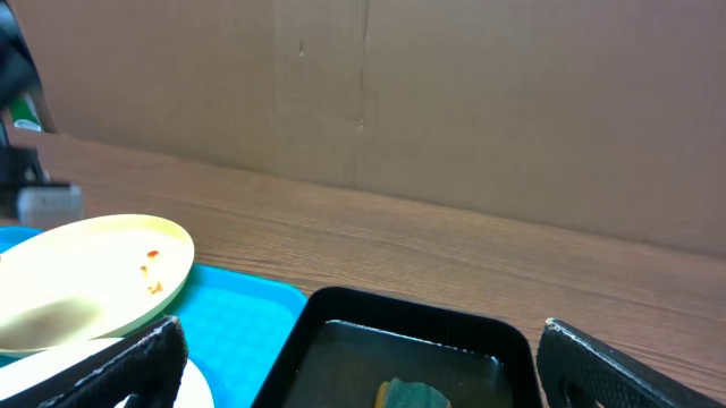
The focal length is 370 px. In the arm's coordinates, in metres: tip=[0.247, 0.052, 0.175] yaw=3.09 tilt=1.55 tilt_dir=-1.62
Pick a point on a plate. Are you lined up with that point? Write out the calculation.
Plate: pixel (82, 295)
Spot straight below the gripper: below the image
Gap right in the image ≈ -0.256 m
Gap up in the image ≈ 0.208 m
Image right, in the arm's axes = (cos(yaw), sin(yaw)) = (cos(3.09), sin(3.09)) = (-0.999, 0.052)
Image up, in the arm's axes = (-sin(yaw), cos(yaw)) = (-0.052, -0.999)
Move = gap right × image right + gap up × image up = -0.256 × (-0.999, 0.052) + 0.208 × (-0.052, -0.999) = (0.245, -0.221) m
Goal = tip + move = (0.247, 0.052) + (0.245, -0.221) = (0.492, -0.169) m
Length of the move = √(0.245² + (-0.221)²) = 0.330 m
Lined up (within 0.02 m)? 0.330 ≥ 0.02, so no
